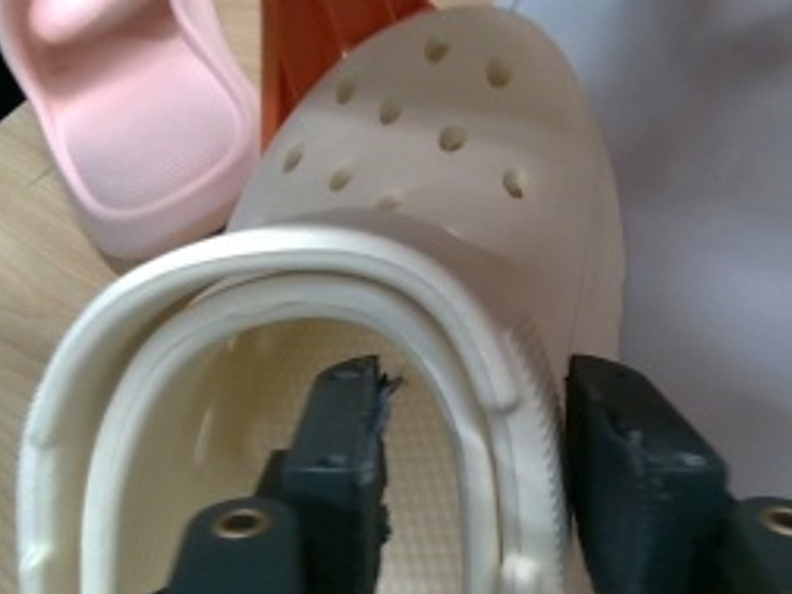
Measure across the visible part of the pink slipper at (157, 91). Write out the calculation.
Real size ≈ 8.6 cm
Edge pixels: (48, 143), (230, 57)
Size in the image = √((230 - 48)² + (143 - 57)²) = 201 px
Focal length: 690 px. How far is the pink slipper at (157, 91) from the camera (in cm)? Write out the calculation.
Distance from the camera = focal length × real size / size in the image = 690 × 8.6 / 201 = 29.5 cm
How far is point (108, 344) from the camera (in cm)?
8.8
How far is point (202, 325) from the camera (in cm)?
8.9
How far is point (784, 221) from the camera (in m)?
0.202
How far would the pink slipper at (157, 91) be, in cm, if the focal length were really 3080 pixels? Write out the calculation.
Distance from the camera = focal length × real size / size in the image = 3080 × 8.6 / 201 = 131.8 cm
